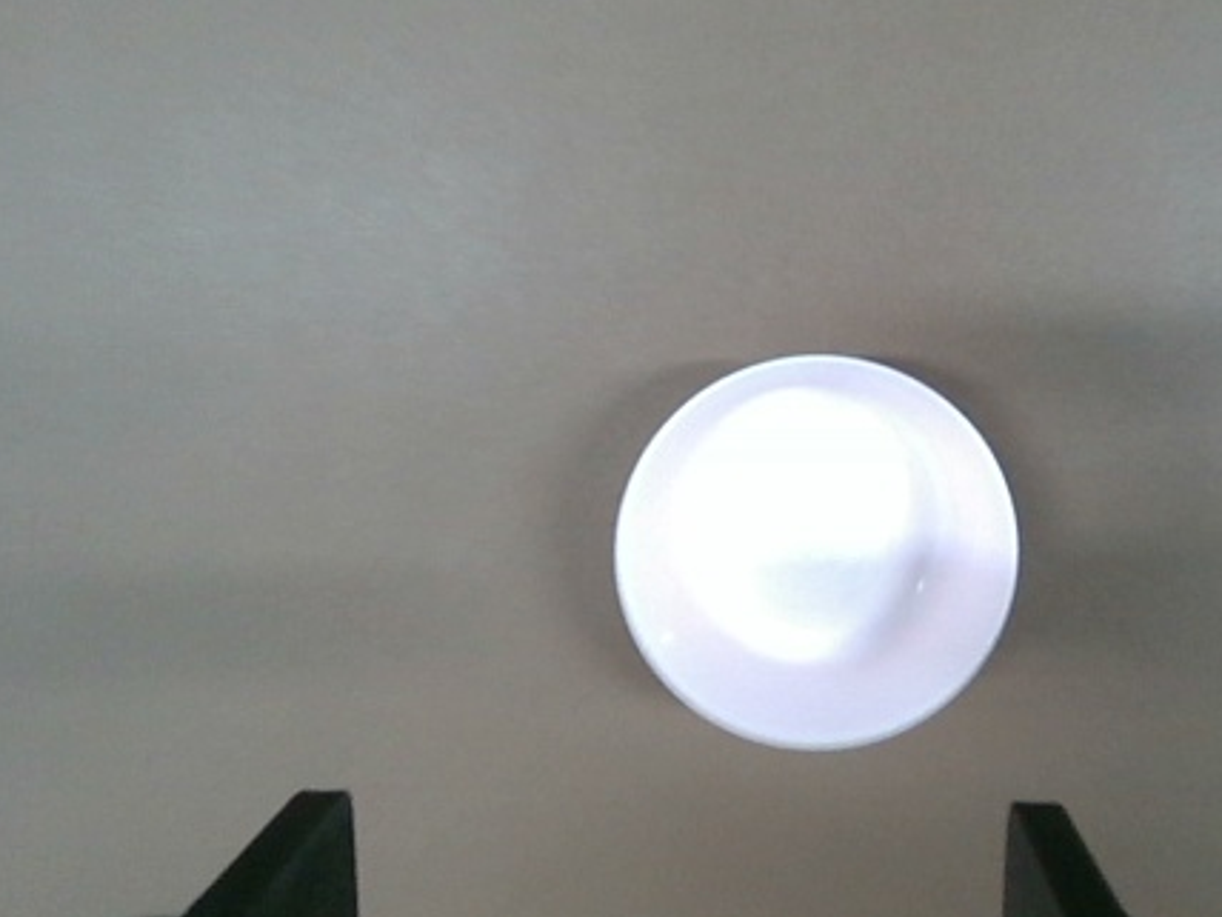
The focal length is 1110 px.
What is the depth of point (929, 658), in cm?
36.1
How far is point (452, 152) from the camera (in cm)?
35.7
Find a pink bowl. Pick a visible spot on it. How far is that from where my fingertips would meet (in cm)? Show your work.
Where the fingertips would meet: pixel (681, 865), depth ≈ 16.4 cm
Pink bowl: pixel (817, 552), depth ≈ 37.3 cm
Forward = object depth - fingertip depth = 37.3 - 16.4 = 20.9 cm
Right of the fingertips ≈ 3.3 cm
Down from the fingertips ≈ -2.7 cm
Distance = √(forward² + right² + down²) = √(20.9² + 3.3² + (-2.7)²) = 21.3 cm
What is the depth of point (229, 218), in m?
0.359
